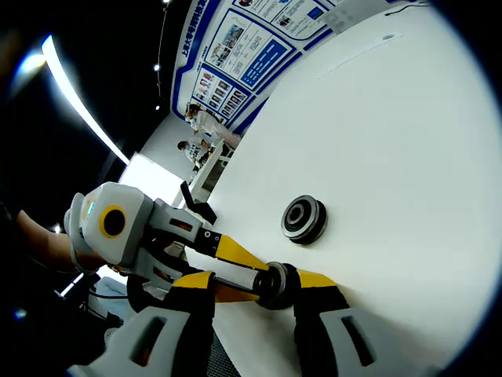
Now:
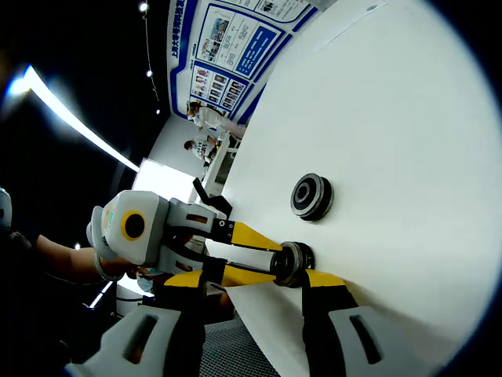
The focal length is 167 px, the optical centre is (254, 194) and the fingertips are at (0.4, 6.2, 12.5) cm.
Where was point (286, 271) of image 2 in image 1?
[271, 292]
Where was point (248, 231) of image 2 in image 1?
[234, 246]
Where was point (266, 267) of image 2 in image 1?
[249, 285]
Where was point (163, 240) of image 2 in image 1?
[142, 242]
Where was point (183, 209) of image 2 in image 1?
[168, 212]
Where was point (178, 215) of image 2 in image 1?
[161, 218]
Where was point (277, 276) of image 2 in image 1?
[260, 296]
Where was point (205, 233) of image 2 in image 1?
[188, 242]
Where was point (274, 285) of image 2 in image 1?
[256, 305]
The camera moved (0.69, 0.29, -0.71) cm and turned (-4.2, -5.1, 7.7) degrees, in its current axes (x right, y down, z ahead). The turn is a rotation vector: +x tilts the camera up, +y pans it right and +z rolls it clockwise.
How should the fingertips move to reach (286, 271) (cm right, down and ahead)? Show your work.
Match in image 1: (271, 292)
Lens distortion: noticeable, but triangulation still works here
With the camera's turn undone = (271, 292) rotated by (4.2, 5.1, -7.7) degrees = (297, 274)
Parallax in x = 297 - 286 = 11 px
Pixels from centre = 297 - 254 = 43 px
Depth = (focal length * move right - pixels from centre * move ahead) / parallax = (167 * 0.69 - 43 * (-0.71)) / 11 = (115.23 - (-30.53)) / 11 = 145.76 / 11 = 13.3 cm
Right of the camera ≈ 2.8 cm
Down from the camera ≈ 6.7 cm
From the fingertips = (right, down, depth) - fingertips = (2.8, 6.7, 13.3) - (0.4, 6.2, 12.5) = (2.4, 0.5, 0.8) cm
Between the fingers? maybe
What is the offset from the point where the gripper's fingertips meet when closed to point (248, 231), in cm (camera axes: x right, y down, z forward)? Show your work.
Match in image 1: (234, 246)
Lens distortion: small
With the camera's turn undone = (234, 246) rotated by (4.2, 5.1, -7.7) degrees = (255, 234)
Parallax in x = 255 - 248 = 7 px, too small to triangulate
Depth by eye ≈ 14.3 cm
Right of the camera = (x - centre x) * depth / focal length = (248 - 254) * 14.3 / 167 = -0.5 cm
Down from the camera = (y - centre y) * depth / focal length = (231 - 194) * 14.3 / 167 = 3.2 cm
From the fingertips = (right, down, depth) - fingertips = (-0.5, 3.2, 14.3) - (0.4, 6.2, 12.5) = (-0.9, -3.0, 1.8) cm
Between the fingers? no
